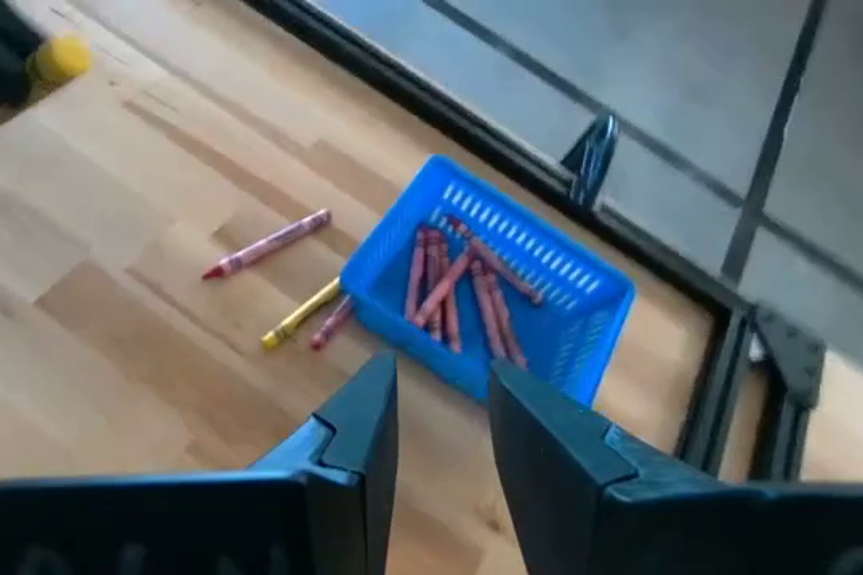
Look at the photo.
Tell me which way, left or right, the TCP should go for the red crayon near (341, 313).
left

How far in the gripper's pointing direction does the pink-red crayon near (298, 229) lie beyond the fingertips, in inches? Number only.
9.5

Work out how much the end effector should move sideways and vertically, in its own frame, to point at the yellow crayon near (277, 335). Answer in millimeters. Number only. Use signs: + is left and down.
(89, 81)

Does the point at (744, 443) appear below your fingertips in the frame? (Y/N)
Y

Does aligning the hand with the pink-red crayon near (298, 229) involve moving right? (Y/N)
N

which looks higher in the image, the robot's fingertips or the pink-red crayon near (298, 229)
the pink-red crayon near (298, 229)

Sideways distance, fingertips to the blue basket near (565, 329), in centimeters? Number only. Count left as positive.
-9.8

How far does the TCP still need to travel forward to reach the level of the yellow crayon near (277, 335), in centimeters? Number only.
18.6

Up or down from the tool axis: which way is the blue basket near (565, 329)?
down

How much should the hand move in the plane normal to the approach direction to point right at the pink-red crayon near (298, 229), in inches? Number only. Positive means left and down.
(3.3, 1.2)

